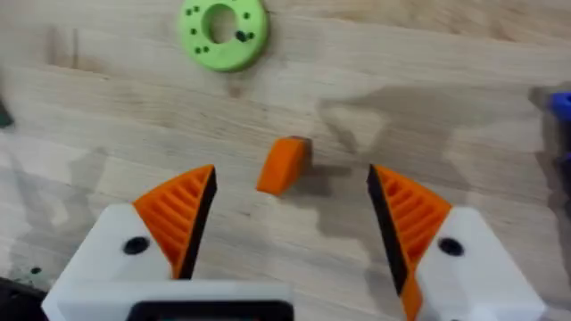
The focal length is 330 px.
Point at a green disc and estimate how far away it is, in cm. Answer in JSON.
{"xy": [228, 56], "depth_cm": 32.0}
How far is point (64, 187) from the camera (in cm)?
40.2
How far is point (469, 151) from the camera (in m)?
0.30
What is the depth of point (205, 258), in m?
0.37
